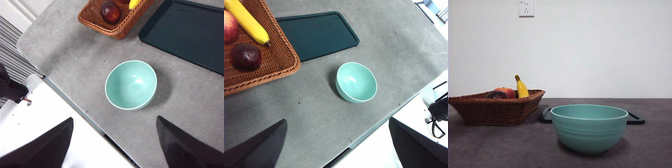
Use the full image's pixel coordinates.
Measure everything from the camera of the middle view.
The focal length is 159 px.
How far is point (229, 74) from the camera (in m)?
0.351
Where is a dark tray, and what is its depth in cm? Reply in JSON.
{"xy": [316, 34], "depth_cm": 52.0}
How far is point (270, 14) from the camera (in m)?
0.408
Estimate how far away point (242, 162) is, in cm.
7.4
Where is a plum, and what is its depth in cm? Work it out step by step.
Pixel: (245, 56)
Endpoints: (245, 43), (245, 71)
Size in pixels = 71 − 43 = 28 px
Real size ≈ 6.1 cm
Depth = focal length × real size / size in pixels = 159 × 6.1 / 28 = 34.6 cm
